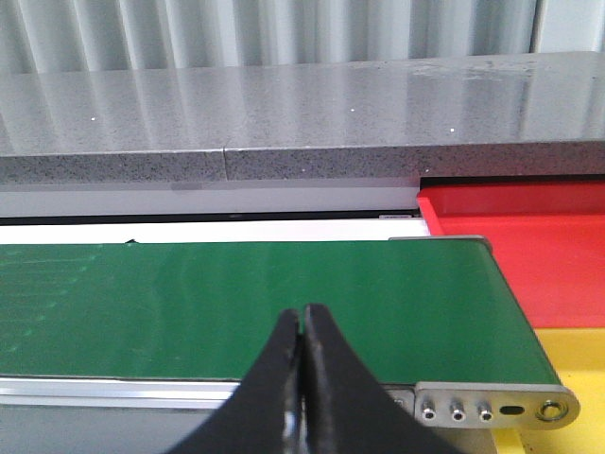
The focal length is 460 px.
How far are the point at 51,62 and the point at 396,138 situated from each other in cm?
88.7

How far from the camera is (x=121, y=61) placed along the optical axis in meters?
1.050

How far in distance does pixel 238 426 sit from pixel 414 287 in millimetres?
263

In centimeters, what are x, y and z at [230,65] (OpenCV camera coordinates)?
(-16.6, -33.3, 102.1)

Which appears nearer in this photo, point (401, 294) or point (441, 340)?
point (441, 340)

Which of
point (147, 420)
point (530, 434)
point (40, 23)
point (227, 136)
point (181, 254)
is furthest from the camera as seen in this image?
point (40, 23)

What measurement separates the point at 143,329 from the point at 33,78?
3.182 ft

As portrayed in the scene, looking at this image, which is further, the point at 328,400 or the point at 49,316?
the point at 49,316

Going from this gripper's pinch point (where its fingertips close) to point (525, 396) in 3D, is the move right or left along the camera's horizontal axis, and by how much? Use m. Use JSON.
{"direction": "right", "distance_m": 0.107}

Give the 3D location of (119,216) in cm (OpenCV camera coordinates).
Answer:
(-23.8, -0.1, 59.4)

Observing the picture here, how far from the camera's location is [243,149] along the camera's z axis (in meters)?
0.517

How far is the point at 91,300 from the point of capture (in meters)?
0.322

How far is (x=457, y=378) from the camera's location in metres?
0.240

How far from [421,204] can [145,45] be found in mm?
783

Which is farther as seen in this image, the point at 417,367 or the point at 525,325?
the point at 525,325

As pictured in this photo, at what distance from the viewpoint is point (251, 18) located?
3.264 feet

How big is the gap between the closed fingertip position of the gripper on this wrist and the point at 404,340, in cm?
16.6

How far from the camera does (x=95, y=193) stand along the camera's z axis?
1.922ft

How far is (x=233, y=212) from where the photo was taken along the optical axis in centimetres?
57.7

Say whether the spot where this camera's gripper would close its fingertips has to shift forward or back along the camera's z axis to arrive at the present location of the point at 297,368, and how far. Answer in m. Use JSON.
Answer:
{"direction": "back", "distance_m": 0.031}

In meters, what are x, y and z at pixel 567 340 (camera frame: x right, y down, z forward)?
(0.180, 0.085, 0.321)

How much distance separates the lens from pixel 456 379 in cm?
24.0

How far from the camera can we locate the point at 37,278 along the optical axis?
0.351m

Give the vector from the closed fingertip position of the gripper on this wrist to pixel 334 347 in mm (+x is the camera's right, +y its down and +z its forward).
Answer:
(5, -6, -26)

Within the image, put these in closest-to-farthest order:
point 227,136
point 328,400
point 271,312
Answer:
point 328,400 → point 271,312 → point 227,136

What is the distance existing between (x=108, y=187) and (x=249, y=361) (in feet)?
1.324

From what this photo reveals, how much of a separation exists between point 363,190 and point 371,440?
488 millimetres
